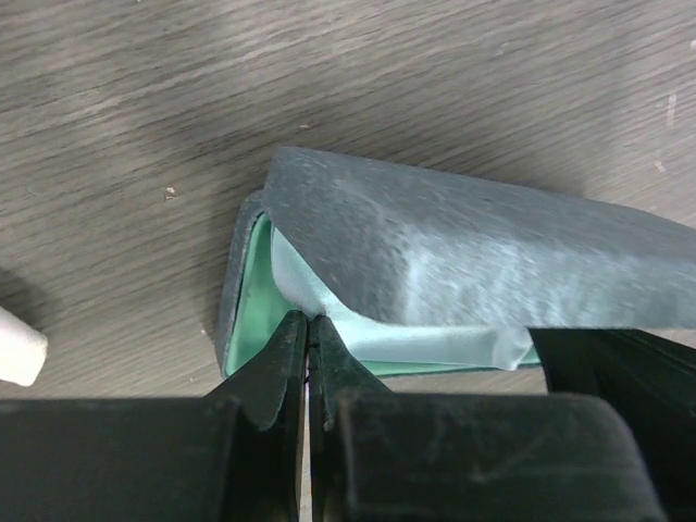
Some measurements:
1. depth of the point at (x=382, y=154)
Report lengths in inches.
6.3 inches
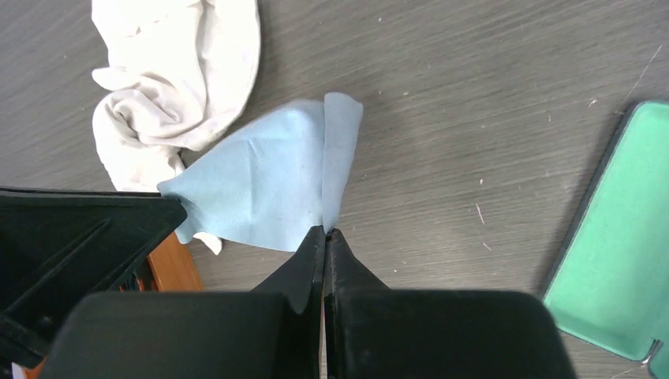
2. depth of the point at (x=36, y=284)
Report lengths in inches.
5.1 inches
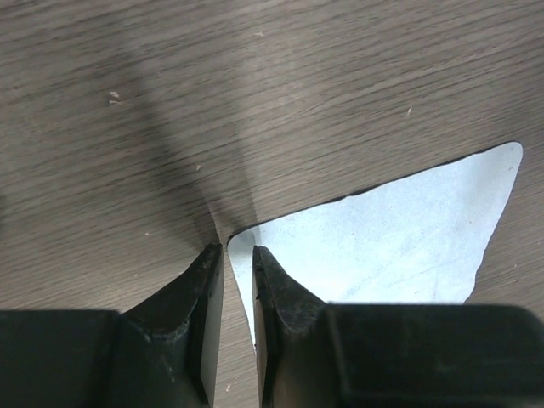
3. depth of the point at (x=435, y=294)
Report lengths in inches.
9.1 inches
